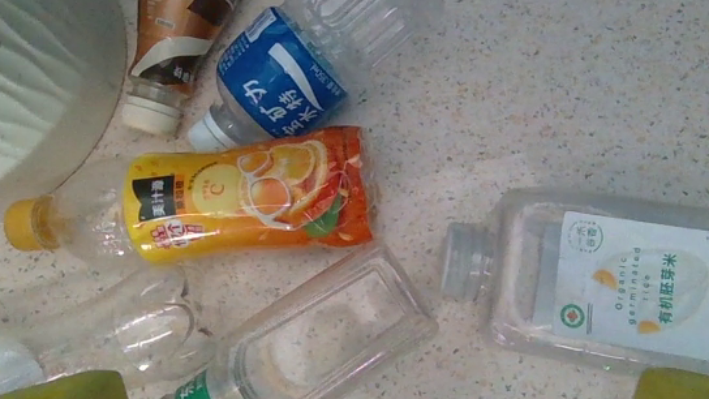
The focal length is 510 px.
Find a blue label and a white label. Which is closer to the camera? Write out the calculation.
Blue label: at (271, 73), depth: about 26.5 cm
White label: at (648, 286), depth: about 23.9 cm
Comparison: 23.9 < 26.5
Closer to the camera: white label
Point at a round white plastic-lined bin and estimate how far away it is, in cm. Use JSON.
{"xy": [37, 17], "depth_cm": 25.0}
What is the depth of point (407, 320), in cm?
24.1
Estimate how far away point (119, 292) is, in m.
0.26
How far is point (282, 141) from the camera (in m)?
0.27
